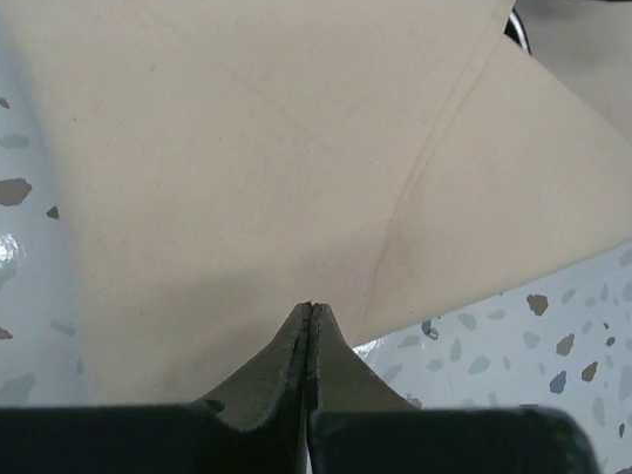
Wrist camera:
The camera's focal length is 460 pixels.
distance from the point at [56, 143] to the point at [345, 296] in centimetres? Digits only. 12.3
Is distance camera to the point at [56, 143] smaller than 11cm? no
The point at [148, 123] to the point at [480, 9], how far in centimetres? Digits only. 18.0
